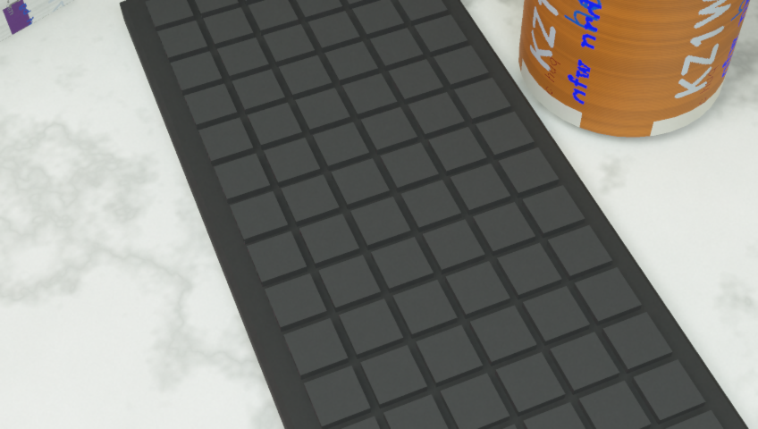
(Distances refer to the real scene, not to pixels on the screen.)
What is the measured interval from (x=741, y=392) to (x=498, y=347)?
81 mm

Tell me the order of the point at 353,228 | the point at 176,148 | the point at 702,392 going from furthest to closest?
the point at 176,148 > the point at 353,228 > the point at 702,392

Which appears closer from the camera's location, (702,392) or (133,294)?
(702,392)

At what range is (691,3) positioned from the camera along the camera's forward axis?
1.194 ft

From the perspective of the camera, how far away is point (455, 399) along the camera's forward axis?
340 millimetres

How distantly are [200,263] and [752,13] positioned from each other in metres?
0.252

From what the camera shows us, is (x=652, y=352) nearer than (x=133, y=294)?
Yes

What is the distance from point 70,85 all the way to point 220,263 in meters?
0.116

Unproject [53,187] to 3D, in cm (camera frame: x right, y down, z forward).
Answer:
(-12.3, -1.0, 41.6)

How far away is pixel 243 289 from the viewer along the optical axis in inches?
14.55

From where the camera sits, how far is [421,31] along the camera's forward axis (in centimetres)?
43.7

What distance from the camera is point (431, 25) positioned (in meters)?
0.439

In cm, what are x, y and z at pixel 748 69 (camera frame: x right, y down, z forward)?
(14.9, -5.8, 44.4)

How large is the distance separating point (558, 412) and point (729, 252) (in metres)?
0.100

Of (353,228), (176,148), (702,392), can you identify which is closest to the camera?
(702,392)

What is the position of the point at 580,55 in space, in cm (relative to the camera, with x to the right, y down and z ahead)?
(7.2, -5.6, 39.3)

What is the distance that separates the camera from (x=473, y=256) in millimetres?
372

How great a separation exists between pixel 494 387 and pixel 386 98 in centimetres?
12.6

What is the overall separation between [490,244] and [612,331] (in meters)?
0.051

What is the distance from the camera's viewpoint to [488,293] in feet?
1.190

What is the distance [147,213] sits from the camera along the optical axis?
407 millimetres

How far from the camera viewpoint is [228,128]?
409 millimetres

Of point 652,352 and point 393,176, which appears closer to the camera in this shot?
point 652,352
